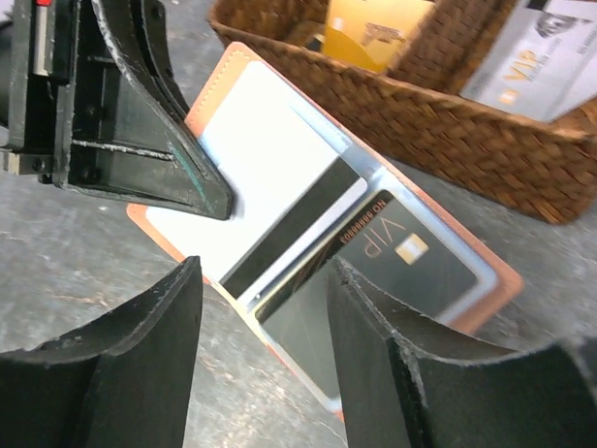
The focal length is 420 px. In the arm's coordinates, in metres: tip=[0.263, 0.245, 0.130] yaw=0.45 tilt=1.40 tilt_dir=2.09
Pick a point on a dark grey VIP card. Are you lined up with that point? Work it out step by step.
Dark grey VIP card: at (402, 264)
Spot straight below the gripper: (301, 301)
Offset right in the image ≈ 0.046 m
Offset up in the image ≈ 0.007 m
Image right, in the arm's axes = (cos(yaw), sin(yaw)) = (cos(0.45), sin(0.45)) = (0.900, 0.435)
Image up, in the arm's axes = (-sin(yaw), cos(yaw)) = (-0.435, 0.900)
Move = offset right × image right + offset up × image up = 0.046 × (0.900, 0.435) + 0.007 × (-0.435, 0.900) = (0.038, 0.026) m
Target = tip + move = (0.263, 0.245) + (0.038, 0.026) = (0.301, 0.271) m
Length of the move = √(0.038² + 0.026²) = 0.046 m
Lined up (within 0.02 m)? 0.046 ≥ 0.02, so no
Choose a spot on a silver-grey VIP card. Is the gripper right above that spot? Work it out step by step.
Silver-grey VIP card: at (552, 50)
Spot straight below the gripper: (301, 301)
Offset right in the image ≈ 0.160 m
Offset up in the image ≈ 0.168 m
Image right, in the arm's axes = (cos(yaw), sin(yaw)) = (cos(0.45), sin(0.45)) = (0.900, 0.435)
Image up, in the arm's axes = (-sin(yaw), cos(yaw)) = (-0.435, 0.900)
Move = offset right × image right + offset up × image up = 0.160 × (0.900, 0.435) + 0.168 × (-0.435, 0.900) = (0.071, 0.221) m
Target = tip + move = (0.263, 0.245) + (0.071, 0.221) = (0.334, 0.466) m
Length of the move = √(0.071² + 0.221²) = 0.232 m
Lined up (within 0.02 m)? 0.232 ≥ 0.02, so no
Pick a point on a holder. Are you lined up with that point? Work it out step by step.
Holder: at (501, 291)
Spot straight below the gripper: (301, 301)
Offset right in the image ≈ 0.080 m
Offset up in the image ≈ -0.007 m (measured in the arm's xy plane; from this camera angle, the point appears above the landing spot)
Image right, in the arm's axes = (cos(yaw), sin(yaw)) = (cos(0.45), sin(0.45)) = (0.900, 0.435)
Image up, in the arm's axes = (-sin(yaw), cos(yaw)) = (-0.435, 0.900)
Move = offset right × image right + offset up × image up = 0.080 × (0.900, 0.435) + (-0.007) × (-0.435, 0.900) = (0.075, 0.028) m
Target = tip + move = (0.263, 0.245) + (0.075, 0.028) = (0.338, 0.273) m
Length of the move = √(0.075² + 0.028²) = 0.080 m
Lined up (within 0.02 m)? 0.080 ≥ 0.02, so no
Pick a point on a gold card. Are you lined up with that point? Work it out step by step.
Gold card: at (368, 21)
Spot straight below the gripper: (301, 301)
Offset right in the image ≈ 0.049 m
Offset up in the image ≈ 0.213 m
Image right, in the arm's axes = (cos(yaw), sin(yaw)) = (cos(0.45), sin(0.45)) = (0.900, 0.435)
Image up, in the arm's axes = (-sin(yaw), cos(yaw)) = (-0.435, 0.900)
Move = offset right × image right + offset up × image up = 0.049 × (0.900, 0.435) + 0.213 × (-0.435, 0.900) = (-0.049, 0.213) m
Target = tip + move = (0.263, 0.245) + (-0.049, 0.213) = (0.214, 0.458) m
Length of the move = √((-0.049)² + 0.213²) = 0.219 m
Lined up (within 0.02 m)? 0.219 ≥ 0.02, so no
